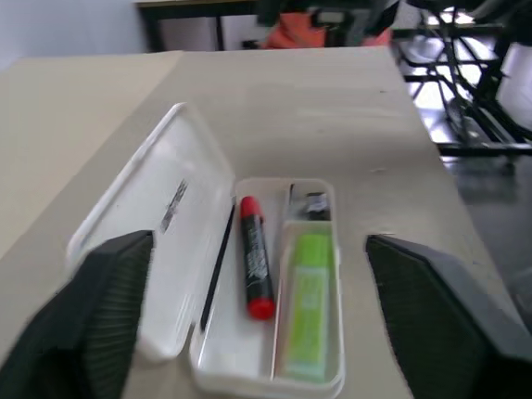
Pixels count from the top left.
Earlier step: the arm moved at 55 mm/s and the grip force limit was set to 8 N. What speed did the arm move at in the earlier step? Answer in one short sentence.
The arm moved at 55 mm/s.
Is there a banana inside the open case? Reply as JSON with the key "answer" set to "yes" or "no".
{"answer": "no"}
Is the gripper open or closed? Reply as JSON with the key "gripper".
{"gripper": "open"}
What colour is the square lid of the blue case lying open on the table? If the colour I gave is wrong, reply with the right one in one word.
White
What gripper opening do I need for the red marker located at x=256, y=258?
16 millimeters
